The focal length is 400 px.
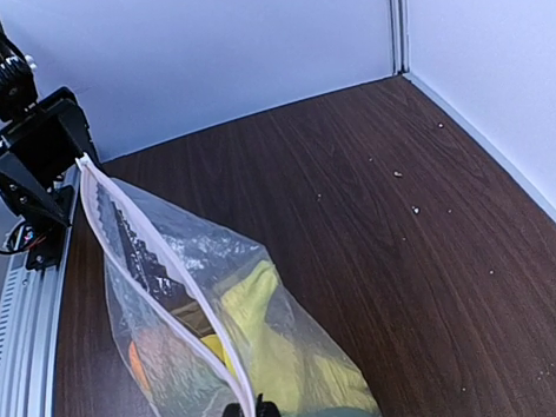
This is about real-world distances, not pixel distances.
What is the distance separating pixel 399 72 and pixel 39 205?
79.4 centimetres

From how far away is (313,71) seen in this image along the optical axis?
0.80m

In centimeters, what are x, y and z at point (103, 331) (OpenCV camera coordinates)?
(-22.7, 16.2, 47.1)

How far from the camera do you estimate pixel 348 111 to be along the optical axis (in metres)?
0.73

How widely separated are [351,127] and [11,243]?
661 millimetres

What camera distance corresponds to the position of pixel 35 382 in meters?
0.42

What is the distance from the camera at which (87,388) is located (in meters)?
0.41

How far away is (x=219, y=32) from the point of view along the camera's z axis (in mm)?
695

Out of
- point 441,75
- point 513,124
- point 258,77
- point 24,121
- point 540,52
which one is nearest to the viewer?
point 24,121

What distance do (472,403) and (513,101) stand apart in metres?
0.43

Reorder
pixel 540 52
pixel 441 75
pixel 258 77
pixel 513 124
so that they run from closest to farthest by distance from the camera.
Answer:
pixel 540 52
pixel 513 124
pixel 441 75
pixel 258 77

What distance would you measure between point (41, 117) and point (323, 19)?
0.61 metres

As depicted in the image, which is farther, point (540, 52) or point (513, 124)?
point (513, 124)

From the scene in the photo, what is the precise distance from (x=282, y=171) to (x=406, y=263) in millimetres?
256

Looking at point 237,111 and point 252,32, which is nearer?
point 252,32

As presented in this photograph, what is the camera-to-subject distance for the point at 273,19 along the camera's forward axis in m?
0.71

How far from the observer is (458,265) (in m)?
0.46

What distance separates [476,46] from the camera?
1.857 ft

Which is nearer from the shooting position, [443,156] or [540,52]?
[540,52]

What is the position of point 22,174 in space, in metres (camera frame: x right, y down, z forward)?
(-0.197, -0.026, 0.265)

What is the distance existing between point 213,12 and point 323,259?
48.7 cm

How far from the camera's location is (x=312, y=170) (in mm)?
624

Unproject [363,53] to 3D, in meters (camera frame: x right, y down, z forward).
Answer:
(0.187, -0.332, 0.806)
